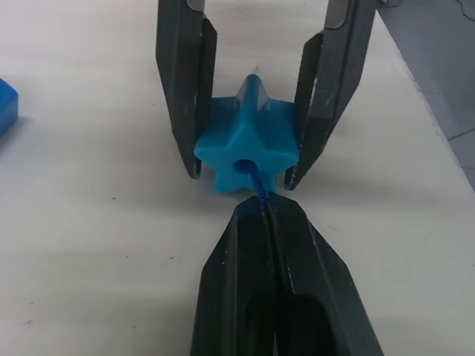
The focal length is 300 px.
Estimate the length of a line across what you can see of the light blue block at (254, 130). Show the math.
Real size ~ 3.5 cm
Endpoints: (214, 182), (278, 100)
Apparent size = sqrt((278 - 214)**2 + (182 - 100)**2) = 104 px
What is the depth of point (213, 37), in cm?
8.4
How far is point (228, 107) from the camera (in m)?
0.10
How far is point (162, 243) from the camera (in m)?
0.09
